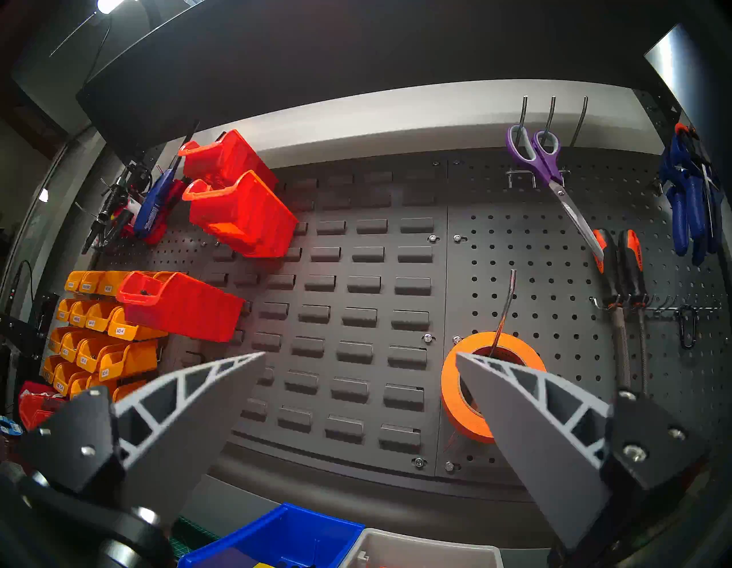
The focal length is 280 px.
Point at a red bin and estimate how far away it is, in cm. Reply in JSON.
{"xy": [176, 304], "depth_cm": 33.7}
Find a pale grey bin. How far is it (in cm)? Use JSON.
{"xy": [377, 549], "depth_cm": 25.8}
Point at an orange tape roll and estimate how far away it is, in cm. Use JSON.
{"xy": [512, 349], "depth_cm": 29.6}
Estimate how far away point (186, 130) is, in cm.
71.1
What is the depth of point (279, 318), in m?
0.440
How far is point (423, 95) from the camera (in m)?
0.696
